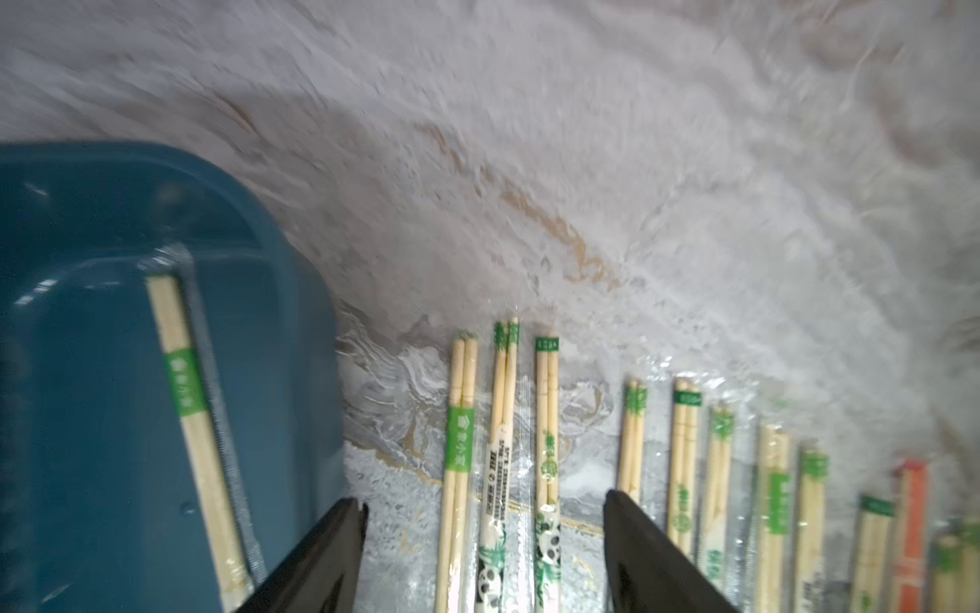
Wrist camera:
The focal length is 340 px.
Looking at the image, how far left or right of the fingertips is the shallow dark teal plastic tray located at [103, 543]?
Roughly 165 mm to the left for the shallow dark teal plastic tray located at [103, 543].
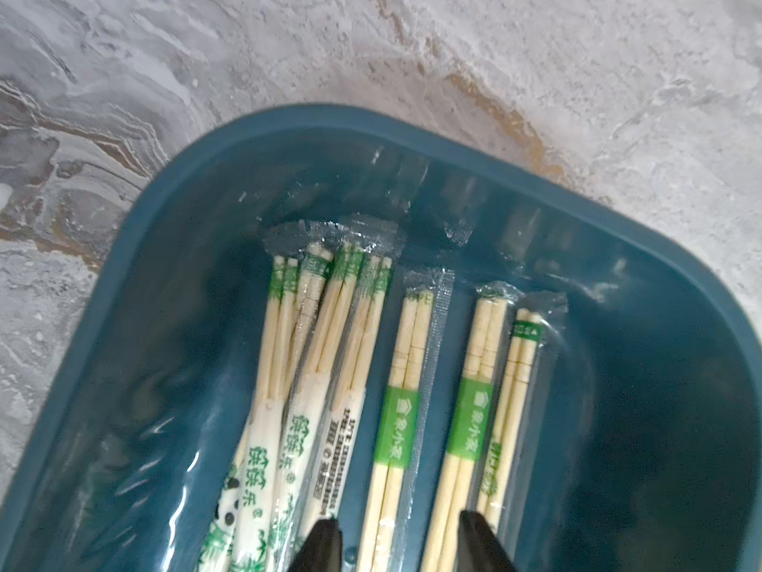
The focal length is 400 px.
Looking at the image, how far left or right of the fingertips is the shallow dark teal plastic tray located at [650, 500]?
Roughly 76 mm to the right for the shallow dark teal plastic tray located at [650, 500].
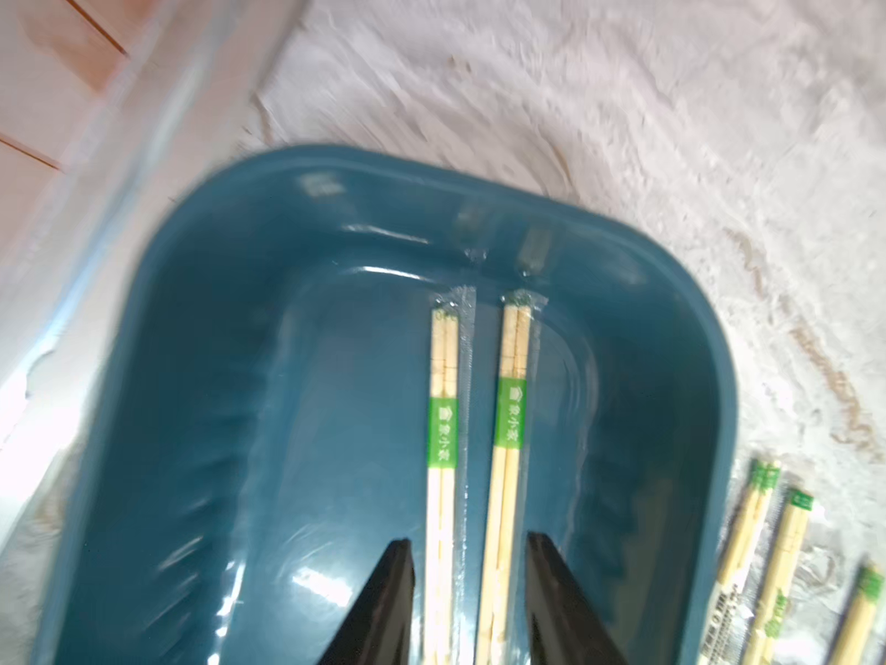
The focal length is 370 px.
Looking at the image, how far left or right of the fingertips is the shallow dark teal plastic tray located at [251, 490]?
Roughly 90 mm to the left for the shallow dark teal plastic tray located at [251, 490].
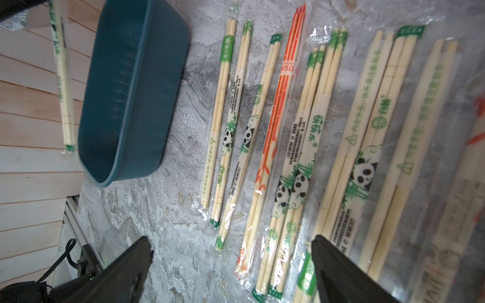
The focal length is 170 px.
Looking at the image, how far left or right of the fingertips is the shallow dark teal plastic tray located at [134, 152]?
Roughly 121 mm to the left for the shallow dark teal plastic tray located at [134, 152].
